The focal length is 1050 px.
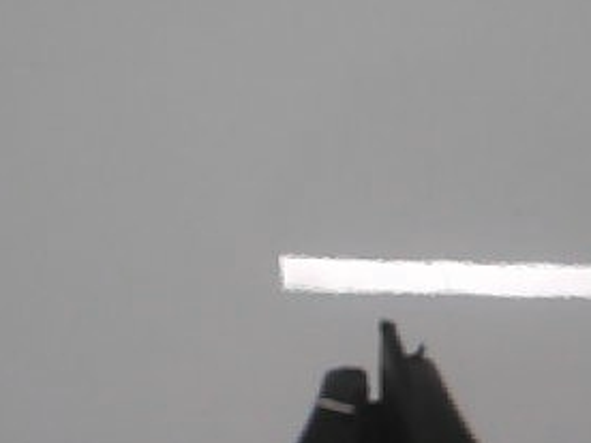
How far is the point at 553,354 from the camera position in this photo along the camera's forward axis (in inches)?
14.76

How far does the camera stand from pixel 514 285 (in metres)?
0.379

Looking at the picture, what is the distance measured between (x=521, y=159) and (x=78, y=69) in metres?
0.169

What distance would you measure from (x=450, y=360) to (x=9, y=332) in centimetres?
15.7

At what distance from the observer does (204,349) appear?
0.383 metres

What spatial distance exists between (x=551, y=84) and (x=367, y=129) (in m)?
0.071

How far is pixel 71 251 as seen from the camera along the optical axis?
39.0cm

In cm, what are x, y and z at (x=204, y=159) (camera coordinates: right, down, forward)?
(-3.4, -2.3, 39.2)

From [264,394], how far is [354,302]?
0.148 feet

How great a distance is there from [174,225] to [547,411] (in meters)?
0.149

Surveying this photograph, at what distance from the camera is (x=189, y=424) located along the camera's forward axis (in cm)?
38.0

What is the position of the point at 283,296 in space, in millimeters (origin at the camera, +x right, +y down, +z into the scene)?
(-4, 27, 384)

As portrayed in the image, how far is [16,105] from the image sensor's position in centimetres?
39.8

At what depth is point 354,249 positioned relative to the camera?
0.384 metres

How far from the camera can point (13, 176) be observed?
0.395m

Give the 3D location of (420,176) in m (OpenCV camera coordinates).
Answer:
(0.046, -0.017, 0.386)

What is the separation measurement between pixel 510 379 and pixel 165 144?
0.152m

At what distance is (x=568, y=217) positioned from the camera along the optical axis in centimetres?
38.1
